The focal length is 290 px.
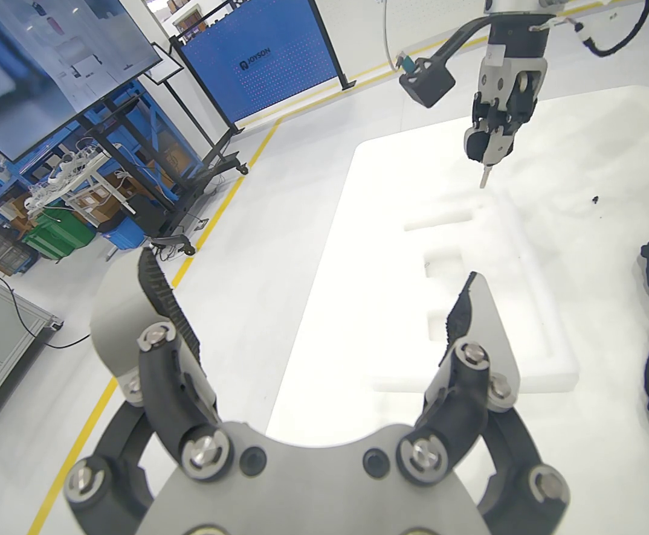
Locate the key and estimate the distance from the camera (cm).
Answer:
(484, 177), 40.0 cm

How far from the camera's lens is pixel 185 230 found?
2.409 m

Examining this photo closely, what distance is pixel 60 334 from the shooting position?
2.233 meters

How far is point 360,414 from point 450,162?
19.09 inches

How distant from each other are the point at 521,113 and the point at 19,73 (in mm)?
2402

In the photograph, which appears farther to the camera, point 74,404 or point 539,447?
point 74,404

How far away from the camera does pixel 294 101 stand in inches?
130.23

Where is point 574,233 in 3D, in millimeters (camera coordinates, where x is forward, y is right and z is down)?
(373, 331, -44)

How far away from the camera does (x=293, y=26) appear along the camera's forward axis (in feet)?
8.402

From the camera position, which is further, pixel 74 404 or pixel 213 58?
pixel 213 58

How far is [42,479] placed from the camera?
4.290 ft

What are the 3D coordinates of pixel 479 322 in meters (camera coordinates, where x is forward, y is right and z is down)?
(0.095, 0.051, 0.018)

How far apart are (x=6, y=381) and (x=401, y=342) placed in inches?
134.40

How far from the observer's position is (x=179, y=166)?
2.876 meters

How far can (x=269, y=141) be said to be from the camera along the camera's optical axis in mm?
2898

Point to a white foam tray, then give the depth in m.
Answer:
(503, 281), 0.335 m

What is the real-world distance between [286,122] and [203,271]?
2.023 meters

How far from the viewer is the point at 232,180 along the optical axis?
2.644m

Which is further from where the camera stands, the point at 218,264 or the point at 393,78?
the point at 393,78
